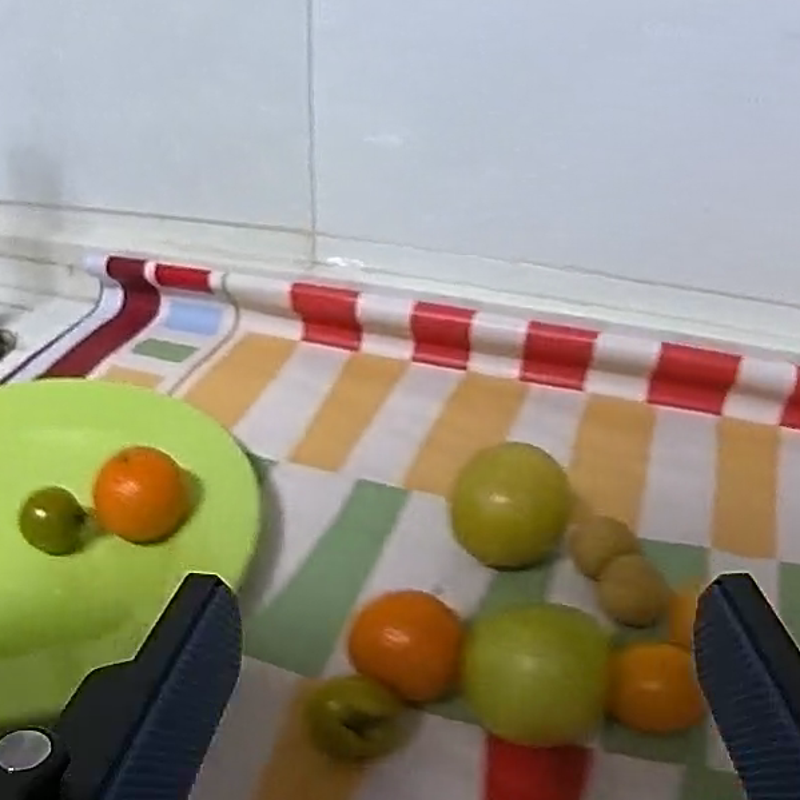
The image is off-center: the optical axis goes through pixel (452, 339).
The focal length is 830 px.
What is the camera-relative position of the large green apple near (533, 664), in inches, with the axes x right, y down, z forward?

[0.8, 3.6, 9.5]

